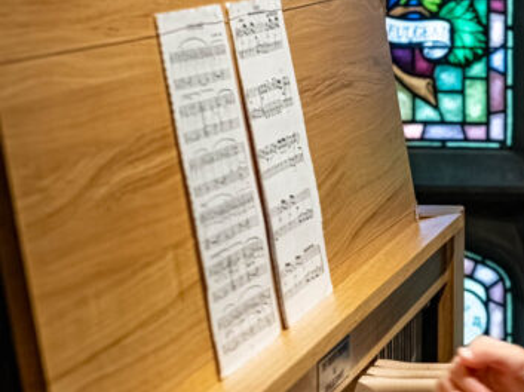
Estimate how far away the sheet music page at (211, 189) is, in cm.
156.0
